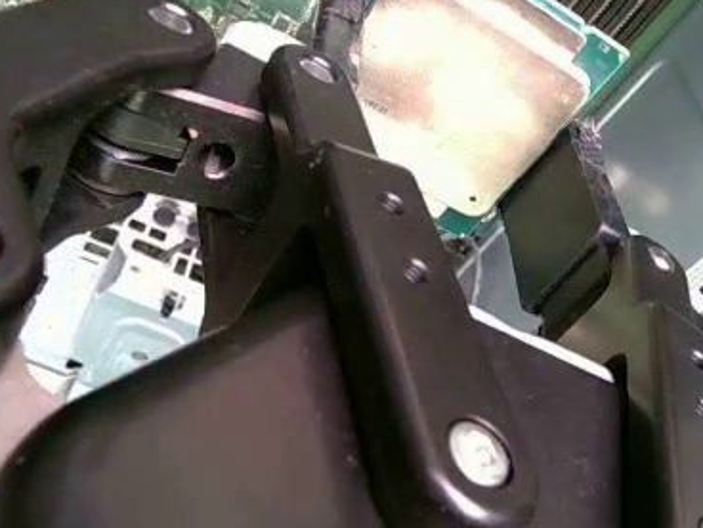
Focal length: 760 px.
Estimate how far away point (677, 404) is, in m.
0.090
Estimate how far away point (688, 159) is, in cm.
24.5
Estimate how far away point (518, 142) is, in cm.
15.1
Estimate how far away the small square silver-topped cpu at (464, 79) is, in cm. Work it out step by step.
True size ≈ 4.3 cm
Edges: (368, 13), (550, 139)
Size in pixels = sqrt((550 - 368)^2 + (139 - 13)^2) = 221 px
Distance = focal length * true size / size in pixels = 760 * 4.3 / 221 = 14.8 cm
